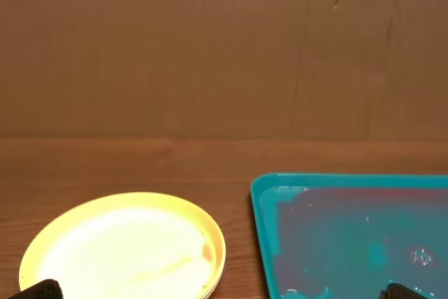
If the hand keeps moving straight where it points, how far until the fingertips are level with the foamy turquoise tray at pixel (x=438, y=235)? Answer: 24.5 centimeters
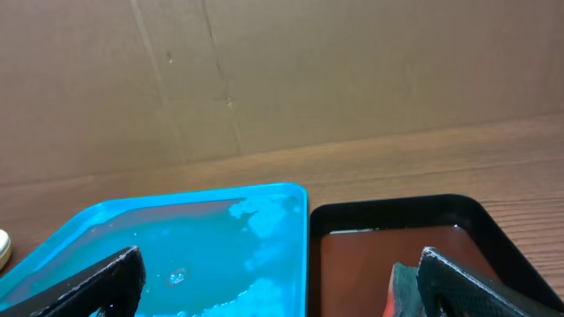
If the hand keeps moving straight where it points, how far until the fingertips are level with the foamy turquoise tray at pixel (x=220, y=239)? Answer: 24.0 centimeters
